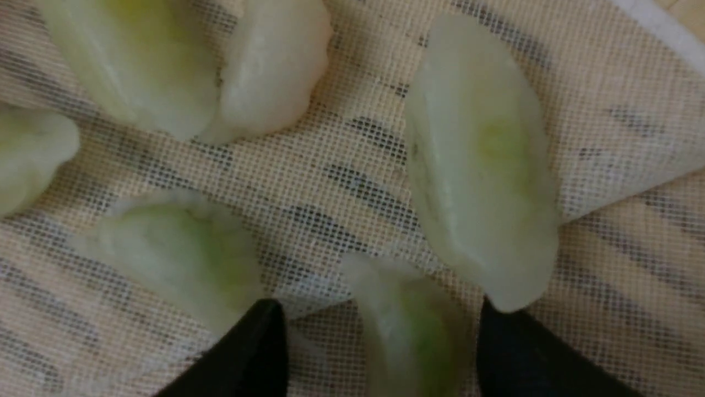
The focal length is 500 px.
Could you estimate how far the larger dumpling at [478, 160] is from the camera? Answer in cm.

9.5

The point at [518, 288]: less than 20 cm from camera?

Yes.

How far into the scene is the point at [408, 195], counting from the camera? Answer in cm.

11.2

